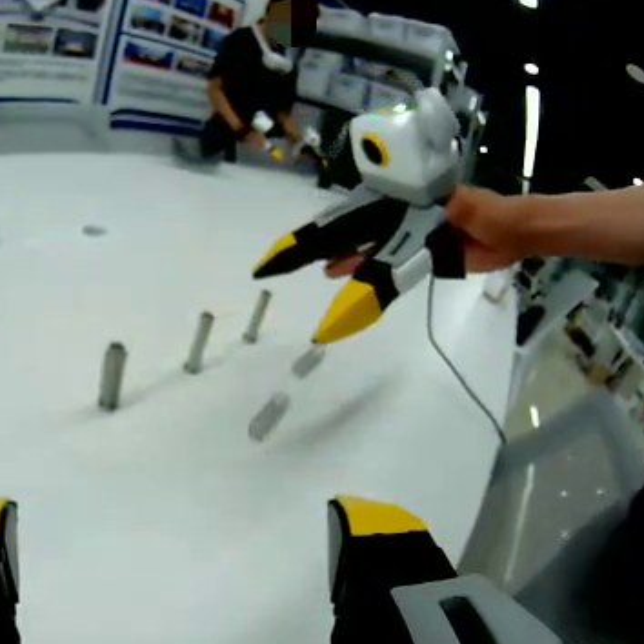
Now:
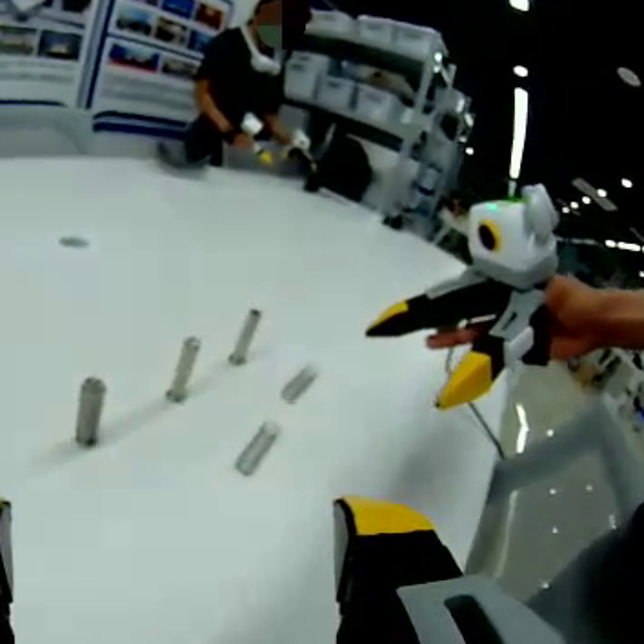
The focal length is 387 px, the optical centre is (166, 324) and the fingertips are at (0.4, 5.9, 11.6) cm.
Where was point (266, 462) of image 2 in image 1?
[279, 432]
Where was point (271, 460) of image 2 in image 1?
[284, 430]
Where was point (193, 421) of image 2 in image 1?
[209, 391]
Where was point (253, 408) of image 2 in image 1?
[266, 381]
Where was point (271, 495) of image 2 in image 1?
[286, 469]
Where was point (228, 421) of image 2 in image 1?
[242, 392]
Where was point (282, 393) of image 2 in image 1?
[293, 368]
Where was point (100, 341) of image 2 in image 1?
[120, 317]
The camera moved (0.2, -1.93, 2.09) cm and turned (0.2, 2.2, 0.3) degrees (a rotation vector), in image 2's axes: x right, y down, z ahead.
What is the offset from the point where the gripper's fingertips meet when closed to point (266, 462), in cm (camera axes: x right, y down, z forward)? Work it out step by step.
Match in image 1: (279, 432)
Lens distortion: too large to triangulate
Estimated depth ~ 27.7 cm
Right of the camera ~ 7.7 cm
Down from the camera ~ 10.7 cm
From the fingertips = (right, down, depth) - fingertips = (7.7, 10.7, 27.7) - (0.4, 5.9, 11.6) = (7.3, 4.8, 16.1) cm
Is that point where the fingertips would close? no
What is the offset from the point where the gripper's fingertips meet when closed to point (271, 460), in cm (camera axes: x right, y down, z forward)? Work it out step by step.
Match in image 1: (284, 430)
Lens distortion: too large to triangulate
Estimated depth ~ 28.1 cm
Right of the camera ~ 8.2 cm
Down from the camera ~ 10.6 cm
From the fingertips = (right, down, depth) - fingertips = (8.2, 10.6, 28.1) - (0.4, 5.9, 11.6) = (7.8, 4.7, 16.5) cm
Is that point where the fingertips would close? no
